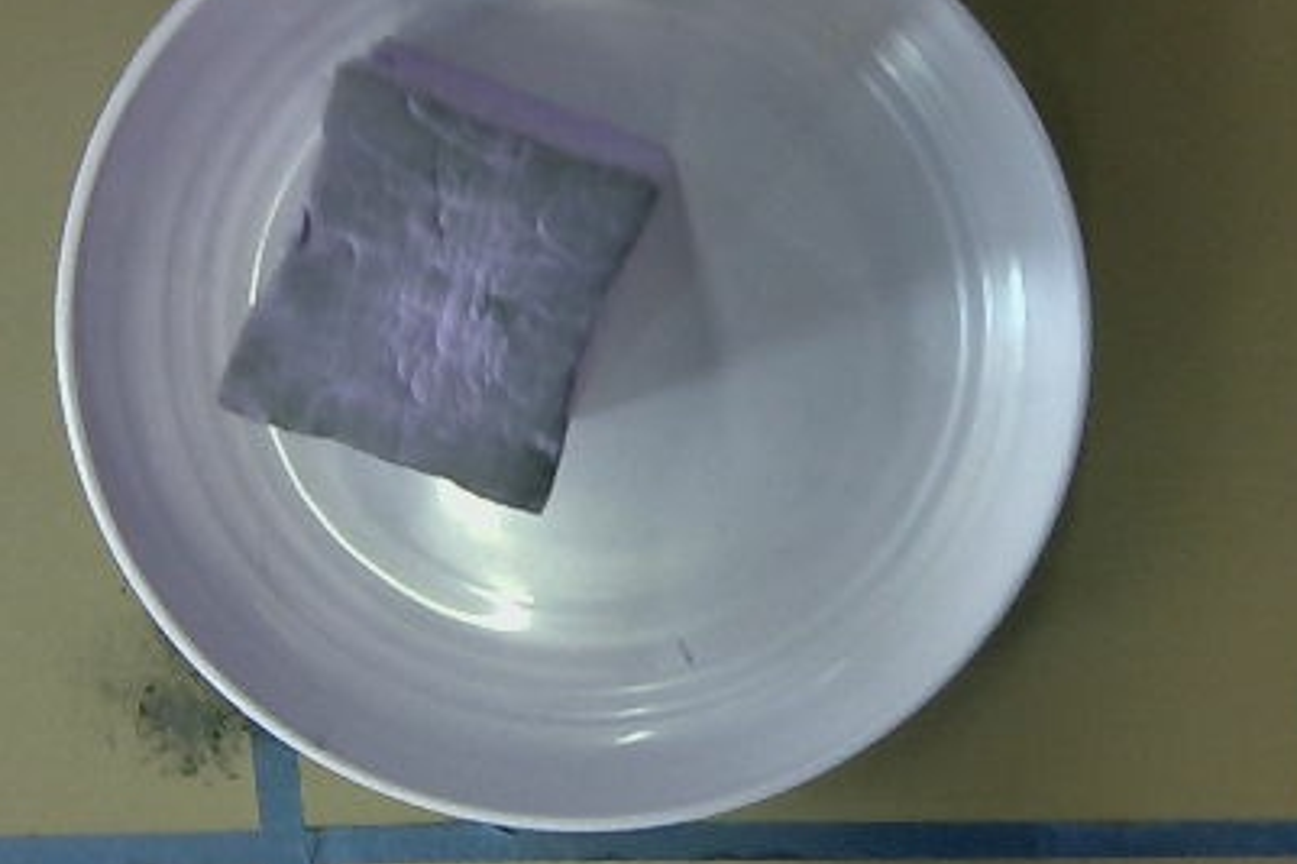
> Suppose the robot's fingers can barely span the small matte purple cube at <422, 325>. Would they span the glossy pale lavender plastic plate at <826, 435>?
no
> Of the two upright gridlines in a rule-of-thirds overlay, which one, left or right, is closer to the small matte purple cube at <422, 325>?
left
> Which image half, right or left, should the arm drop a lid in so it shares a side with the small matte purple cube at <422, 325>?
left
